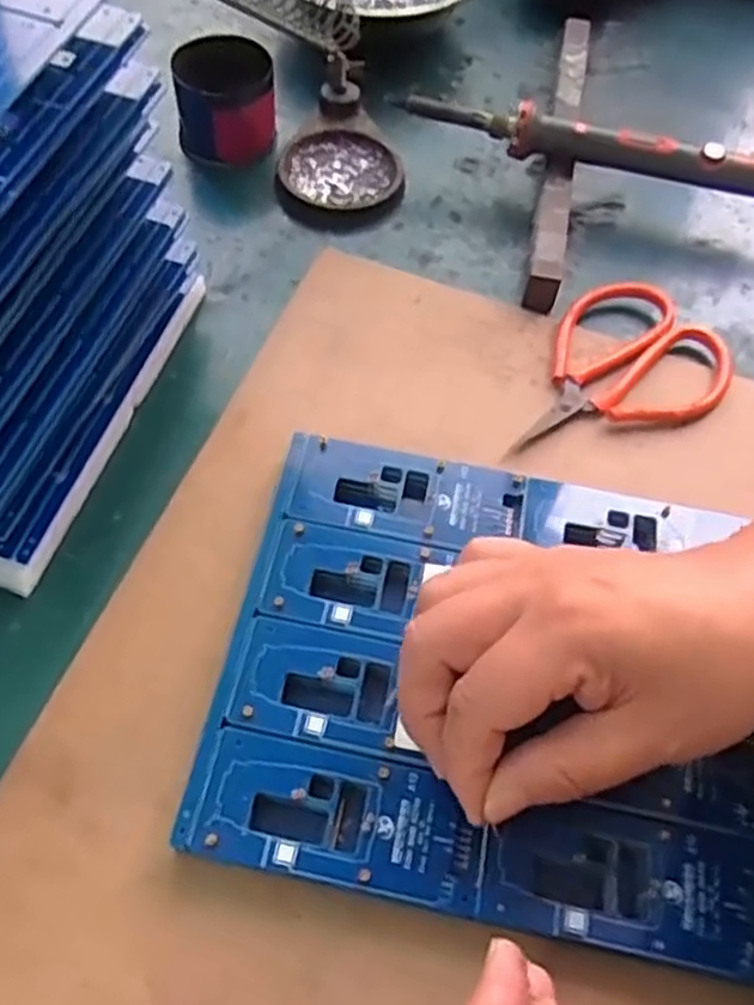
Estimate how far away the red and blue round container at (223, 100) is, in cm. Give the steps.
Endpoints: (224, 34), (224, 167)
Real span ≈ 7.1 cm
Apparent span = 167 - 34 = 133 px
Focal length ≈ 830 px
Distance from the camera = focal length * real span / apparent span = 830 * 7.1 / 133 = 44.3 cm
